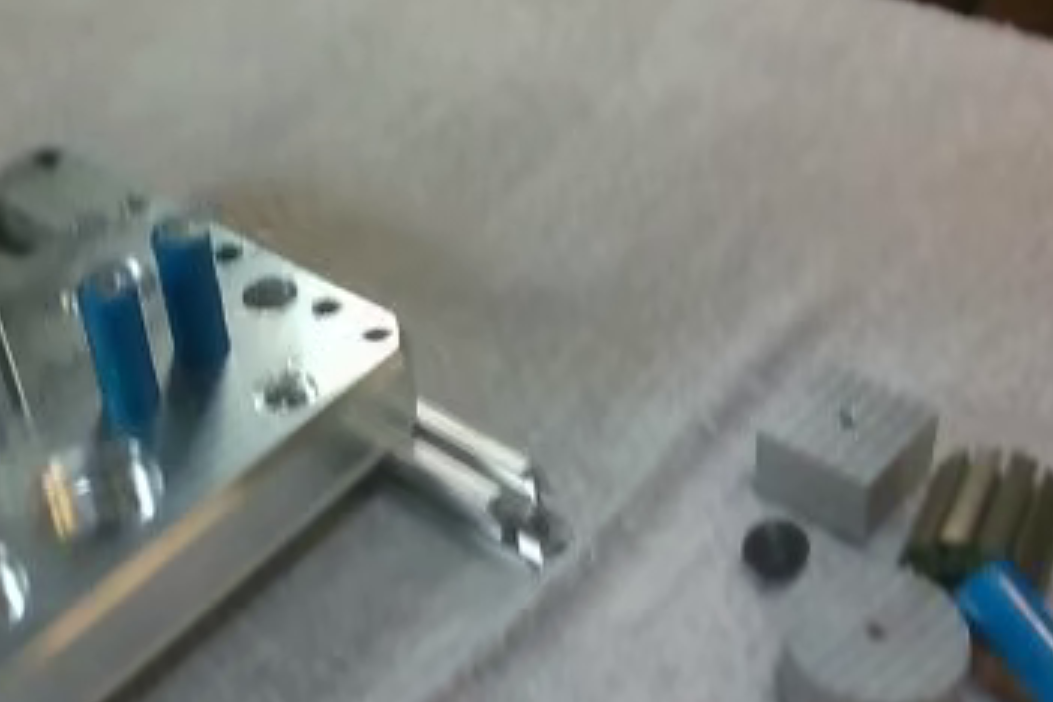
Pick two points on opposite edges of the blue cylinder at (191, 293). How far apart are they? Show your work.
Actual span ≈ 4.8 cm
Endpoints: (177, 221), (209, 377)
Span in pixels = sqrt((209 - 177)^2 + (377 - 221)^2) = 159 px
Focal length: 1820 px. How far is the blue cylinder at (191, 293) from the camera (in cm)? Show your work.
Distance from the camera = focal length * actual span / span in pixels = 1820 * 4.8 / 159 = 54.9 cm
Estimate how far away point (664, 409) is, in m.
0.60
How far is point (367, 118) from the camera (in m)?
0.74
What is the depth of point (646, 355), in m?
0.62
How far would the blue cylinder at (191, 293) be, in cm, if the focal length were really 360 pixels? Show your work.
Distance from the camera = focal length * actual span / span in pixels = 360 * 4.8 / 159 = 10.9 cm
